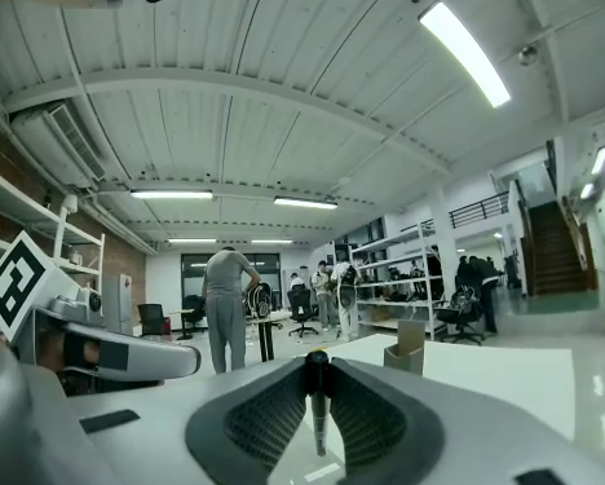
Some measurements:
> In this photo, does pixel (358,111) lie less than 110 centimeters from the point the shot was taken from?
no
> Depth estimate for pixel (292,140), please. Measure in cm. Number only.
243.0
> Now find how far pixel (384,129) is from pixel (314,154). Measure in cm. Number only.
101.0
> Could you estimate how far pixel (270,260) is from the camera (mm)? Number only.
5634
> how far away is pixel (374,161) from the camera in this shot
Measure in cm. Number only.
288.6
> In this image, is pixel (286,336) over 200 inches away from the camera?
no
